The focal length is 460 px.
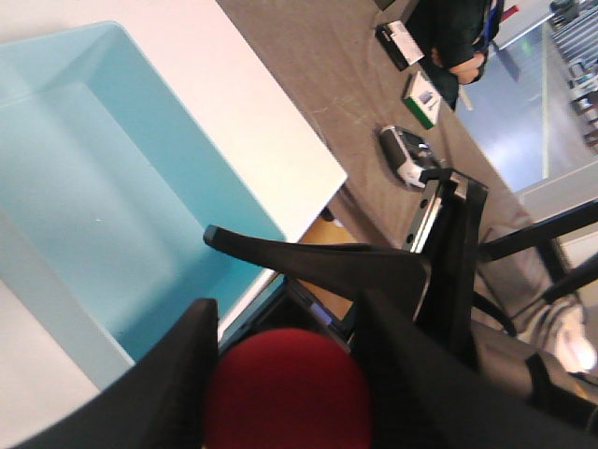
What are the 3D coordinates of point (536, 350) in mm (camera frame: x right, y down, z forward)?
(95, 58, 185)

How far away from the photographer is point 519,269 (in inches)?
54.48

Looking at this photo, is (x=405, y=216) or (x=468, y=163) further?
(x=468, y=163)

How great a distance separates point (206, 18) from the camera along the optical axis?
2.580ft

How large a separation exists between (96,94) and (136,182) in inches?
4.72

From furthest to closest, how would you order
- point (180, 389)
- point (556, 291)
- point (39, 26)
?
point (556, 291)
point (39, 26)
point (180, 389)

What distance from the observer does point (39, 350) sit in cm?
41.8

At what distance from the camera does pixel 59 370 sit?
0.422 metres

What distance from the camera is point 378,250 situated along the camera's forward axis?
16.6cm

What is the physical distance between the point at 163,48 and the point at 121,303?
393 mm

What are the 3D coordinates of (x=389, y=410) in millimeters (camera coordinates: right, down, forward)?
(17, 39, 87)

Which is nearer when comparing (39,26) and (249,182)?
(39,26)

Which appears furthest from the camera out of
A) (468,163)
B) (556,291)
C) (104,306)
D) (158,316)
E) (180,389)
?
(468,163)

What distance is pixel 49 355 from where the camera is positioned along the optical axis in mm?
421

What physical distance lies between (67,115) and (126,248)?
0.168 m

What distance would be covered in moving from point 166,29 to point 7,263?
17.75 inches

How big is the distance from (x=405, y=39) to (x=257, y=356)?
4.994 ft

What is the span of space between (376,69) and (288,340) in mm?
1247

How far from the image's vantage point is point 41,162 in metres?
0.485

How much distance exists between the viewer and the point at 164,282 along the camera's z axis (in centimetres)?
52.5

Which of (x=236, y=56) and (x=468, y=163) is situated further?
(x=468, y=163)

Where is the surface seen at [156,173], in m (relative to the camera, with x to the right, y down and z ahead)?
(-0.180, -0.038, 0.579)

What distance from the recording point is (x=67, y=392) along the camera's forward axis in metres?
0.420
